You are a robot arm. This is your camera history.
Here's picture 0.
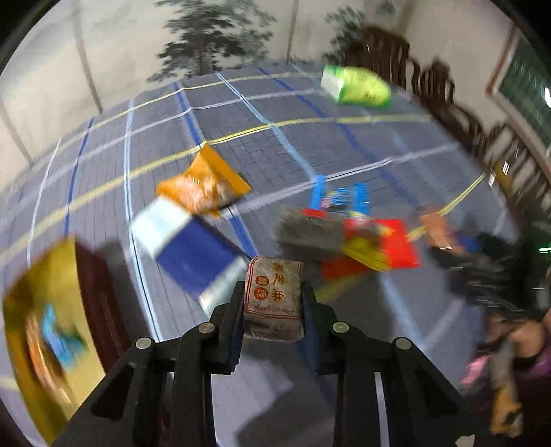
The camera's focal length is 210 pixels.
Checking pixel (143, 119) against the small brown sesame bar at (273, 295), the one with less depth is the small brown sesame bar at (273, 295).
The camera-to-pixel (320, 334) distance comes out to 7.2 centimetres.
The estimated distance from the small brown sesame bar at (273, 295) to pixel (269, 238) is 9.3 centimetres.
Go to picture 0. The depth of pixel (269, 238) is 19.3 centimetres.
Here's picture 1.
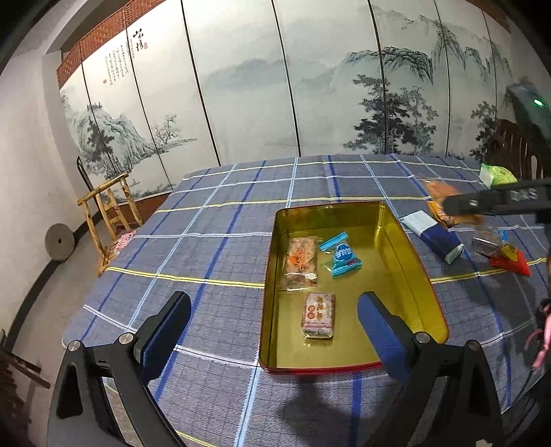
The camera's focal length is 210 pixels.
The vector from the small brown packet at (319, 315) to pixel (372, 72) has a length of 114.8 centimetres.
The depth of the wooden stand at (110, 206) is 102.1 centimetres.
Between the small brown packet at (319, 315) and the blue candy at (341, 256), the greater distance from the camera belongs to the blue candy.
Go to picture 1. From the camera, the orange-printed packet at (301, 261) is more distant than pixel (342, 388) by 11.7 centimetres.
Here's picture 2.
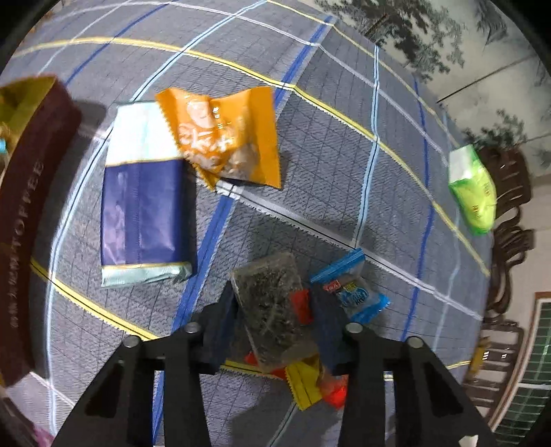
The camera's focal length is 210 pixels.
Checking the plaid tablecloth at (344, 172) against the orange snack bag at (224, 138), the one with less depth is the orange snack bag.
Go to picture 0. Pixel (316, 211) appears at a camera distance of 17.1 centimetres.
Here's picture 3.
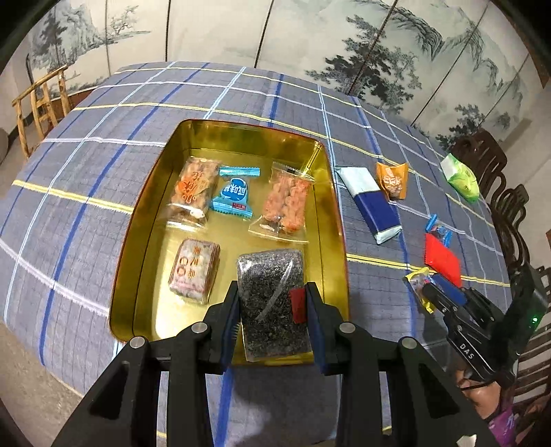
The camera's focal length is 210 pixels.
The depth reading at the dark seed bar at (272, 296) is 10.3 centimetres.
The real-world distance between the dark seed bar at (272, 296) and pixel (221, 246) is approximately 11.1 centimetres.
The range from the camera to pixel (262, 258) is 10.9 centimetres.
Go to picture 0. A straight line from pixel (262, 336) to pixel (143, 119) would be 37.6 centimetres long.
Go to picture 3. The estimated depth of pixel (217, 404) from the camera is 13.2 centimetres.
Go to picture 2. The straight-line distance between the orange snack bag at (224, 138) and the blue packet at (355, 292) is 12.3 centimetres.
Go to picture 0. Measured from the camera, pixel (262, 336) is 9.9 centimetres away.
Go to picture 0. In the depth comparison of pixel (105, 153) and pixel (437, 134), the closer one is pixel (105, 153).
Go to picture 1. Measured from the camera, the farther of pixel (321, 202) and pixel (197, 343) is pixel (321, 202).
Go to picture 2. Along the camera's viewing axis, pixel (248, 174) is 12.1 centimetres out.
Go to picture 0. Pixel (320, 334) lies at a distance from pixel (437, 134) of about 56.5 centimetres.
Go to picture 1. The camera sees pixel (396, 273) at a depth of 24.8 centimetres.
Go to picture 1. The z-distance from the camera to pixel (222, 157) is 122.2 centimetres.
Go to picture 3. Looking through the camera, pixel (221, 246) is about 20.1 centimetres away.
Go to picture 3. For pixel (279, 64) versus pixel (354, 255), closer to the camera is pixel (354, 255).
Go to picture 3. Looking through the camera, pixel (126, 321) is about 12.8 centimetres away.
